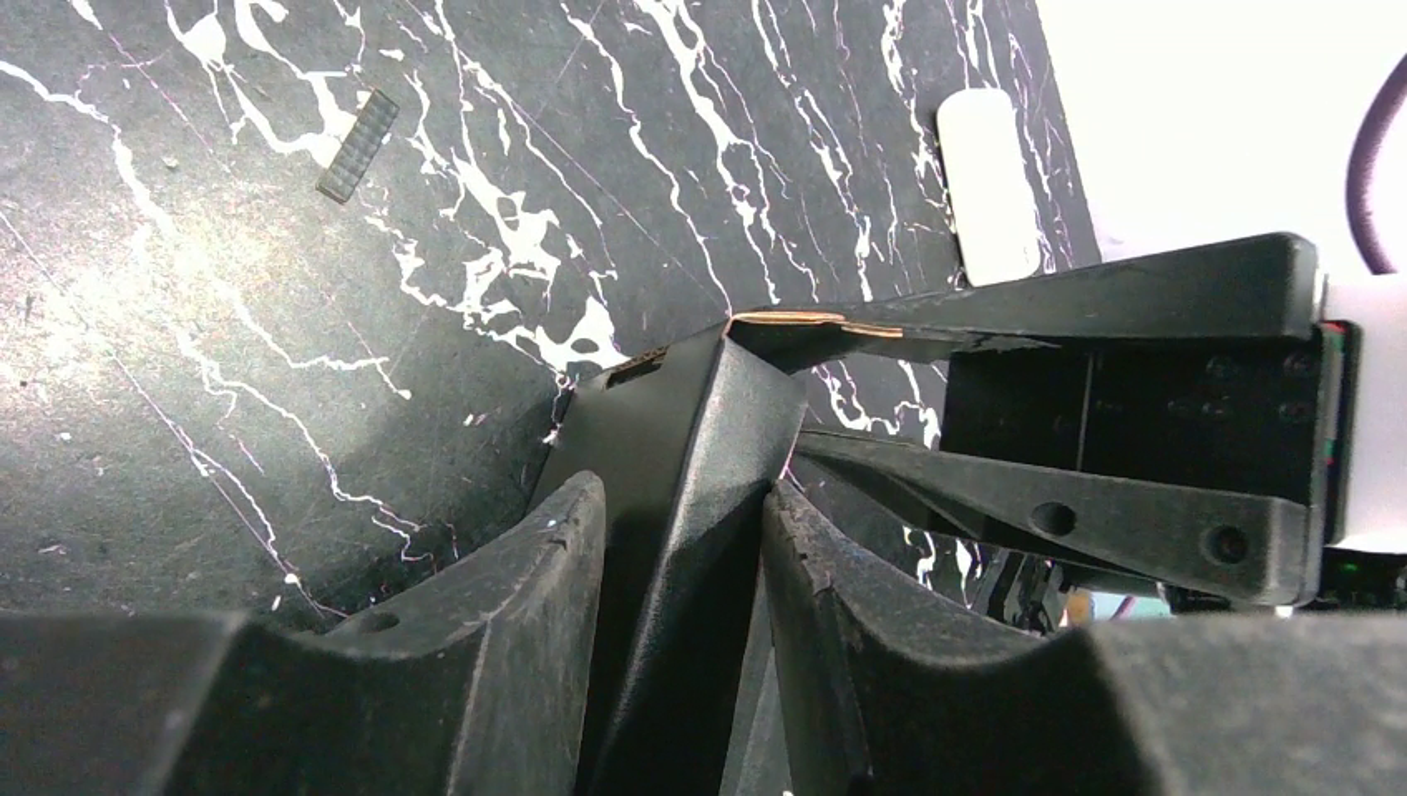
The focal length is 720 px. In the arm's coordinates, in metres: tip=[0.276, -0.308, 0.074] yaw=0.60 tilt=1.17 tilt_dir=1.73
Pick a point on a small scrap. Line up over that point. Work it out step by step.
Small scrap: pixel (349, 166)
Where the gripper would land: (679, 490)
Error right in the picture: about -0.048 m
Error up in the picture: about 0.074 m
Picture right, in the arm's axes = (cos(yaw), sin(yaw)) = (cos(0.60), sin(0.60)) = (0.825, 0.565)
Picture up, in the arm's axes = (-sin(yaw), cos(yaw)) = (-0.565, 0.825)
Move = error right * picture right + error up * picture up = -0.048 * (0.825, 0.565) + 0.074 * (-0.565, 0.825) = (-0.081, 0.034) m
Target = tip + move = (0.276, -0.308) + (-0.081, 0.034) = (0.195, -0.274) m
Distance to move = sqrt((-0.081)^2 + 0.034^2) = 0.088 m
Lined up before the move (within 0.02 m)? 0.088 >= 0.02, so no
